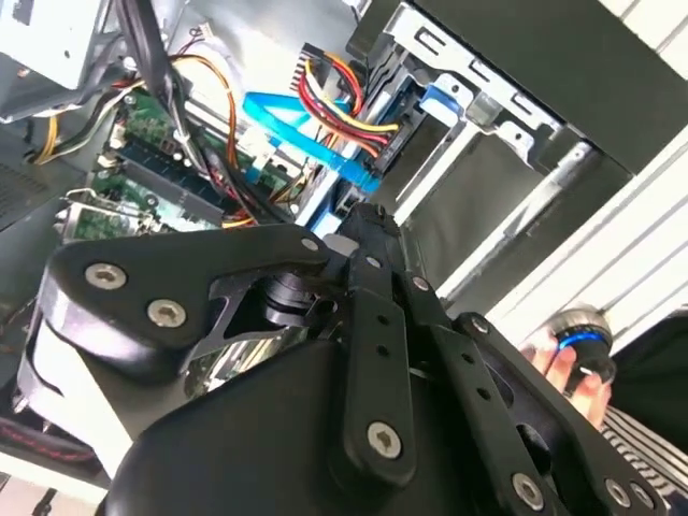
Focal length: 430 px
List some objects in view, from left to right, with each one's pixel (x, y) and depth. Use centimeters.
1. black cable: [84, 132]; 33.4 cm
2. green circuit board: [91, 225]; 38.2 cm
3. black cable: [102, 65]; 24.3 cm
4. green circuit board: [132, 195]; 36.5 cm
5. black cable: [137, 18]; 19.6 cm
6. green circuit board: [145, 120]; 33.2 cm
7. black cable: [189, 144]; 27.4 cm
8. black cable: [259, 208]; 29.4 cm
9. metal drive bracket: [409, 27]; 15.7 cm

